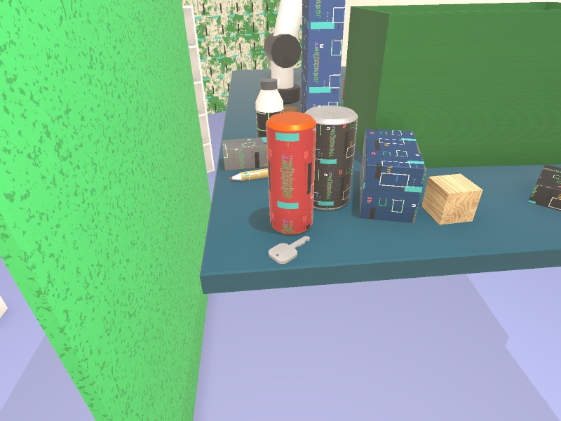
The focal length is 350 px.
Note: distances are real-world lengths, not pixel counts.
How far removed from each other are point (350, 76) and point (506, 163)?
1.053 ft

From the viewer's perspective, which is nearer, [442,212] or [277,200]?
[277,200]

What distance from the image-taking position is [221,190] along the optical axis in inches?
20.15

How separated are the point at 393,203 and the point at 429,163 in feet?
0.606

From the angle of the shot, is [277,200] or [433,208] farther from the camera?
[433,208]

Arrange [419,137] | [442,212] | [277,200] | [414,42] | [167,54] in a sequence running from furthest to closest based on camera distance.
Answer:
[167,54], [419,137], [414,42], [442,212], [277,200]

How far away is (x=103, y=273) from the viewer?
0.472 metres

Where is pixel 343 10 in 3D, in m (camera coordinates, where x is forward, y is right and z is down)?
(0.526, 0.095, -0.303)

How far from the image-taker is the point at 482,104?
51.0cm

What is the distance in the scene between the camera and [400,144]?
0.453 meters

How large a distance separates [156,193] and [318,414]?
741 mm

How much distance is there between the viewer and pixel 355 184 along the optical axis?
1.701ft

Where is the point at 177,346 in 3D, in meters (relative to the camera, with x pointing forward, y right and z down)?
(0.835, -0.249, 0.327)

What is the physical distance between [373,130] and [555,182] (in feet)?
0.804

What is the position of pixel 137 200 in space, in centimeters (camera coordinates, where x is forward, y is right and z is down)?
(62.2, -25.7, -1.8)

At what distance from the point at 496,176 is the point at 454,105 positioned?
0.422 feet

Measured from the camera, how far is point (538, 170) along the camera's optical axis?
0.548 metres

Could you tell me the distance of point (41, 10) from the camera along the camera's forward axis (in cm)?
36.7

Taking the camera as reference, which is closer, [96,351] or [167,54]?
[96,351]

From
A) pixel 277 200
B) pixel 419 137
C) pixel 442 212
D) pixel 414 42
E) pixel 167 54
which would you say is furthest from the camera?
pixel 167 54

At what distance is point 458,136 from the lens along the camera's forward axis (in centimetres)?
53.6

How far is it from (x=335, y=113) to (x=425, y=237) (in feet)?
0.593

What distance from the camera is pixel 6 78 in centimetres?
30.8
